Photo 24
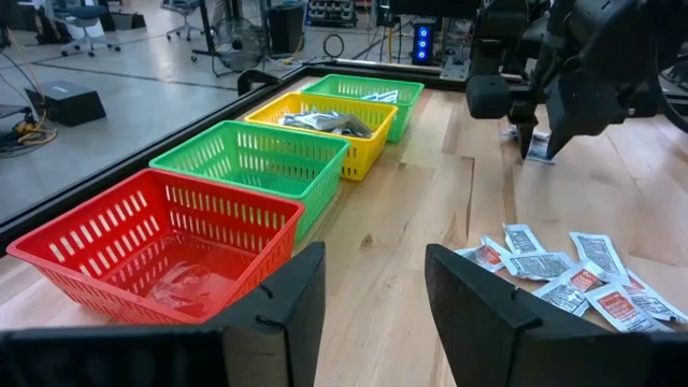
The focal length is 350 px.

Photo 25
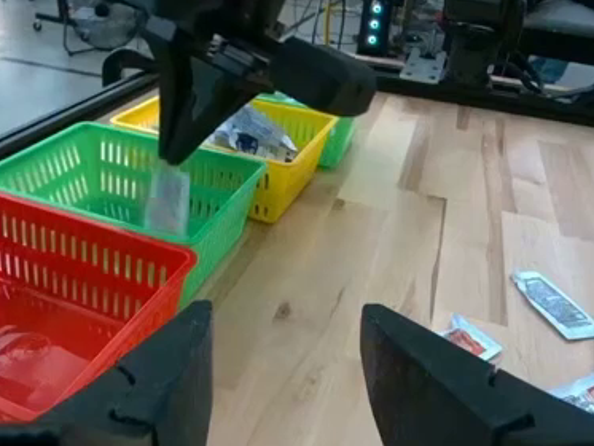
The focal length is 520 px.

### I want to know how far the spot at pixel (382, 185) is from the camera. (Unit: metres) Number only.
0.493

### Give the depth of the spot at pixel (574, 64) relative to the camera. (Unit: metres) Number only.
1.094

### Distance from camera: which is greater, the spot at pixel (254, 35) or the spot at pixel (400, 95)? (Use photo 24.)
spot at pixel (254, 35)

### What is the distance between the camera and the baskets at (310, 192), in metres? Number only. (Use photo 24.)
0.295

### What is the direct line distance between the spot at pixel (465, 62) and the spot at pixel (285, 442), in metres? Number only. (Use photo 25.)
0.654

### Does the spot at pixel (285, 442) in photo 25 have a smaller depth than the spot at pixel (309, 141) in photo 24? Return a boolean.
True

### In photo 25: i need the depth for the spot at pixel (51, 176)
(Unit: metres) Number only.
0.372

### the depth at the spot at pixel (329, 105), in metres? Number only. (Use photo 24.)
0.504

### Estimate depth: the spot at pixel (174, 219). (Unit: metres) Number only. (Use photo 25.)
0.342

